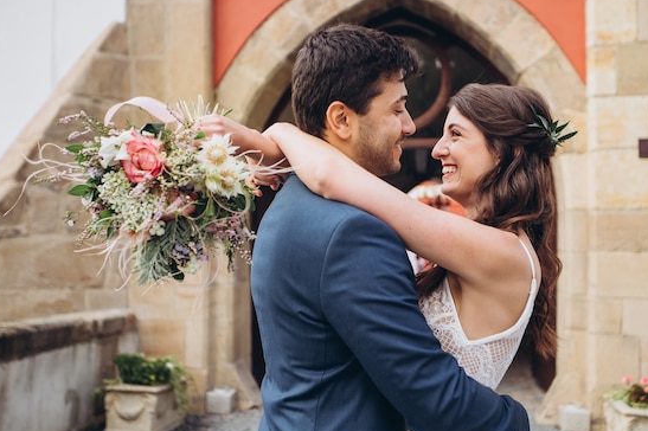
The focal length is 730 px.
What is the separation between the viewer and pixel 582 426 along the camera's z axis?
197 inches

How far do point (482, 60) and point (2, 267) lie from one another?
4.14m

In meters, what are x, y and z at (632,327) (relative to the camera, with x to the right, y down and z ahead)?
(2.11, 0.77, 4.97)

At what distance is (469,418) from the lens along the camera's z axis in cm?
136

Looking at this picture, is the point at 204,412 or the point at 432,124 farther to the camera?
the point at 432,124

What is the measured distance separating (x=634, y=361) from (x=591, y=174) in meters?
1.32

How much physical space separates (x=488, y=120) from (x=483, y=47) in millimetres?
4186

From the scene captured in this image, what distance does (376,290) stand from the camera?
1304 millimetres

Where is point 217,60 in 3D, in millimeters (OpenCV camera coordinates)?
(-850, -1234, 5837)

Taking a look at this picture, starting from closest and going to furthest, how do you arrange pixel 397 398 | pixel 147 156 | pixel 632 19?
pixel 397 398, pixel 147 156, pixel 632 19

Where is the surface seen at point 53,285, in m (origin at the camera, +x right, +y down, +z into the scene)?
(-2.04, 0.53, 5.55)

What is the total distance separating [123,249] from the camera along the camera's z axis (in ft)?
5.47

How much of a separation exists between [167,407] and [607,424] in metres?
2.97

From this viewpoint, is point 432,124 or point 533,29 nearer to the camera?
point 533,29

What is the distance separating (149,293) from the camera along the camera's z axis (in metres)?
5.73

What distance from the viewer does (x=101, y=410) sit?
5.07 m

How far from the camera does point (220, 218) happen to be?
1.69m

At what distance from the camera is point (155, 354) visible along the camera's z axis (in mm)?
5685

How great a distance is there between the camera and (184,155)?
1.63 metres

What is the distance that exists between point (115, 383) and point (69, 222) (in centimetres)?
345

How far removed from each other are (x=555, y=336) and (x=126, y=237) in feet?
3.61

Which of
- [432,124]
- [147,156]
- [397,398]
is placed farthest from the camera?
[432,124]

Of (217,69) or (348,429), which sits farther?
(217,69)
